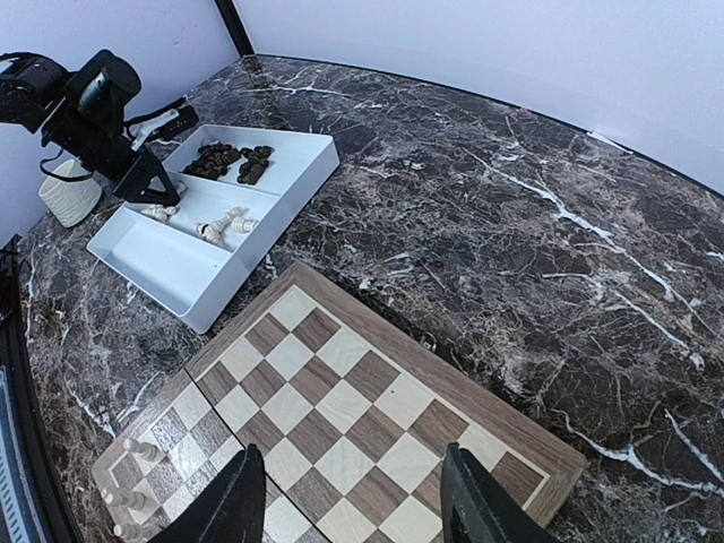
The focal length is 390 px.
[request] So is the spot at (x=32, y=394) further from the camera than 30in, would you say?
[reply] no
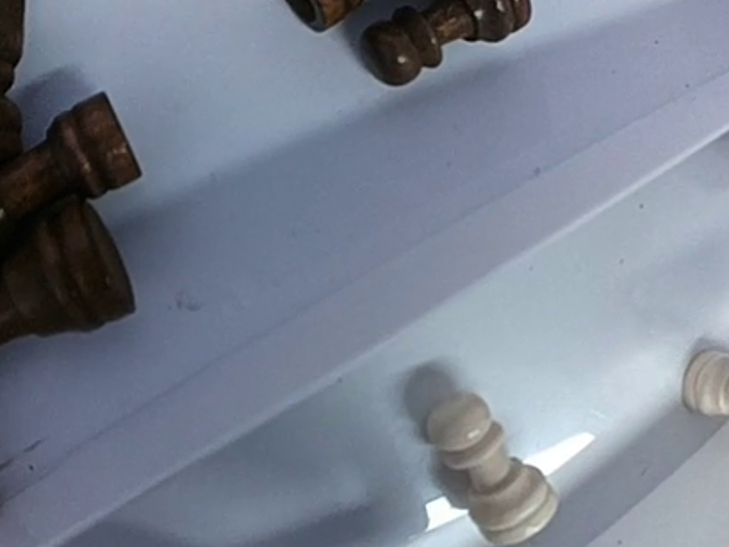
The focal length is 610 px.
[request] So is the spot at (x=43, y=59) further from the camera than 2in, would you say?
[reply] yes
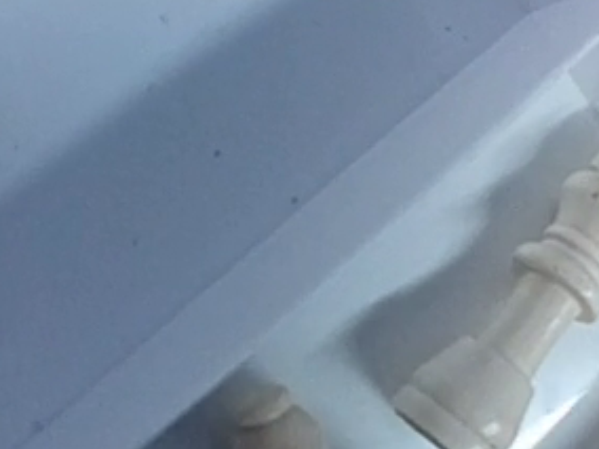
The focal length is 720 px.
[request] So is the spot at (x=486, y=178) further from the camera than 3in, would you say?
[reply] yes
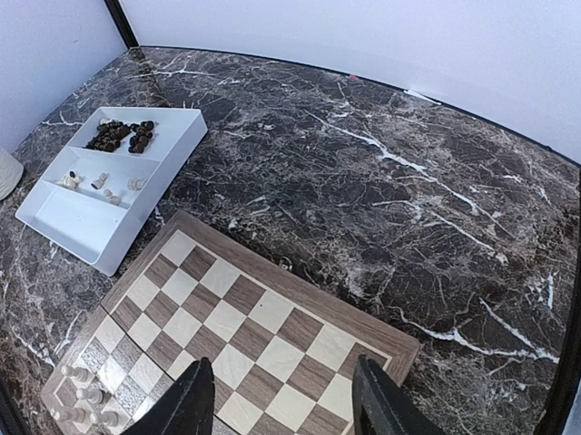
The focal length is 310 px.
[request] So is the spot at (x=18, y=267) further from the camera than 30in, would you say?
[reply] no
